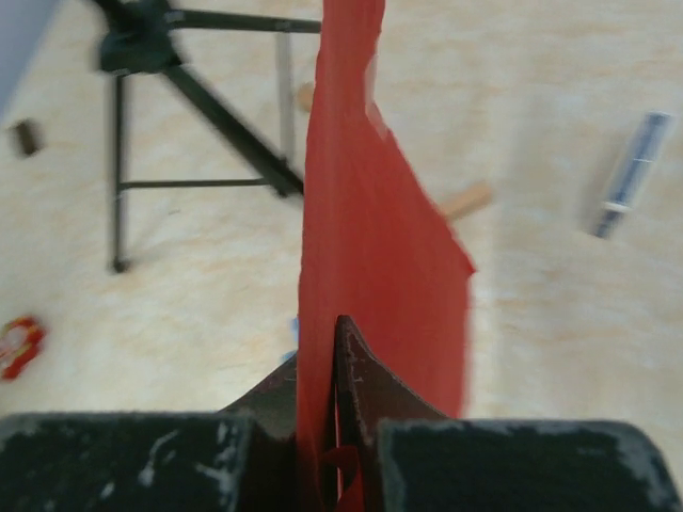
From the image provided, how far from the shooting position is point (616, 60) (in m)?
0.45

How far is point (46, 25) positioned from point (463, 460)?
1043 mm

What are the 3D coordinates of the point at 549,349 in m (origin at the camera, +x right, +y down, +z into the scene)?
(0.176, 0.079, 0.387)

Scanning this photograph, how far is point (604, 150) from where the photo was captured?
42.7 centimetres

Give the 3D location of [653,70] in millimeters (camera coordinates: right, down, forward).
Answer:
(302, -179, 438)

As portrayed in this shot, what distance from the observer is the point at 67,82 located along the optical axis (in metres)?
0.71

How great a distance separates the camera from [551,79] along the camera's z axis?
1.534 feet

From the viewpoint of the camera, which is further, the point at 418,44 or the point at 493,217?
the point at 418,44

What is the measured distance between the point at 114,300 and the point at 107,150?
220 mm

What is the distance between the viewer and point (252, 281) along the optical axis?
1.630 feet

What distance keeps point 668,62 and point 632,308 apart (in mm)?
249

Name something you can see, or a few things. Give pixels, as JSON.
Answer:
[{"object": "red page", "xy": [376, 213]}]

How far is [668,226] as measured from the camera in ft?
1.28

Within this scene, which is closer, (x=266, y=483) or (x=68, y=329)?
(x=266, y=483)

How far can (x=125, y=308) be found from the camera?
53.6 cm

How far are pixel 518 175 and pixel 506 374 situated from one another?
191mm

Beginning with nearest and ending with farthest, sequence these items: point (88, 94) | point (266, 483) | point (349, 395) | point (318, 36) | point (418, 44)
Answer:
1. point (266, 483)
2. point (349, 395)
3. point (418, 44)
4. point (318, 36)
5. point (88, 94)

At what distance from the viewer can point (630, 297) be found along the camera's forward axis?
0.38 m
